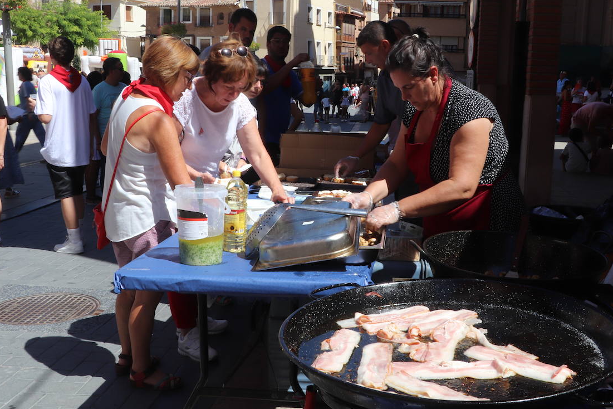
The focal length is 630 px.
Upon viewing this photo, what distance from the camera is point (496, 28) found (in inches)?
458

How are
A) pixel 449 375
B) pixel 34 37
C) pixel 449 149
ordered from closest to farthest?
1. pixel 449 375
2. pixel 449 149
3. pixel 34 37

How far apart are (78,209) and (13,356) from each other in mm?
2762

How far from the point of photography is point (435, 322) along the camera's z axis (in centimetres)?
218

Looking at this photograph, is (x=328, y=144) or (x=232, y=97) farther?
(x=328, y=144)

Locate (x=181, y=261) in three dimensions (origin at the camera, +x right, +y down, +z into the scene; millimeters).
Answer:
(-538, 243, 2746)

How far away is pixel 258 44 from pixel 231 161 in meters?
57.5

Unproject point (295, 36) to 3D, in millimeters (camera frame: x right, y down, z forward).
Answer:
(-1060, -16957, 63530)

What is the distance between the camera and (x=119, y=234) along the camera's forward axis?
11.3ft

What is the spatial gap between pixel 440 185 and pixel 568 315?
0.96 metres

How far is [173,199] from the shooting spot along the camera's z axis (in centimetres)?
350

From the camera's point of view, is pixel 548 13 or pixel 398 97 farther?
pixel 548 13

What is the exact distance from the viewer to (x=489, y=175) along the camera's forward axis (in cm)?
315

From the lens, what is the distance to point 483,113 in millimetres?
3027

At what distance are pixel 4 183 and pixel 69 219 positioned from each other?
275cm

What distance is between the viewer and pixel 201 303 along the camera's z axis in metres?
3.19

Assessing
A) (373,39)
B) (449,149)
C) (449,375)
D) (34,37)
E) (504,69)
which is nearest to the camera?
(449,375)

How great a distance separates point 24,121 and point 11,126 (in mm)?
9947

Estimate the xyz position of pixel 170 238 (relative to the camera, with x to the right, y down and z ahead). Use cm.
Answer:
(-68, 17, 317)

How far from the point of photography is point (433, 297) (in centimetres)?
239

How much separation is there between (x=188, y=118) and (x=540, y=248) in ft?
7.25

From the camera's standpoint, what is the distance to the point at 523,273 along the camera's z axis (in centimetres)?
298

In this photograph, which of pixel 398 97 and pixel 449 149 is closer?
pixel 449 149
